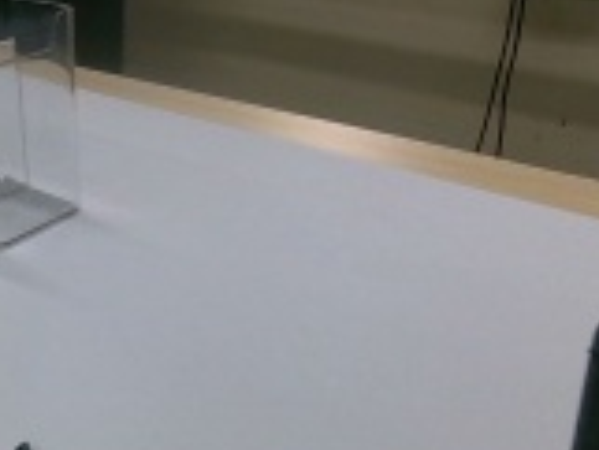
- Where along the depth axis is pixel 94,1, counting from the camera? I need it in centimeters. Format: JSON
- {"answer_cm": 140.2}
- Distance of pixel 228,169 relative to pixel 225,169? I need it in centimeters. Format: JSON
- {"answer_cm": 0.2}
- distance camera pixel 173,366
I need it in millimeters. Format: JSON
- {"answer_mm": 294}
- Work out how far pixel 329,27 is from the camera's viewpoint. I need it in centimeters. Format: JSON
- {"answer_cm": 161.8}
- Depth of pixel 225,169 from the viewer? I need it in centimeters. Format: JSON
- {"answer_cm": 45.6}
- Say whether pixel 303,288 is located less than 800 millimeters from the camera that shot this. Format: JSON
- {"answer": true}
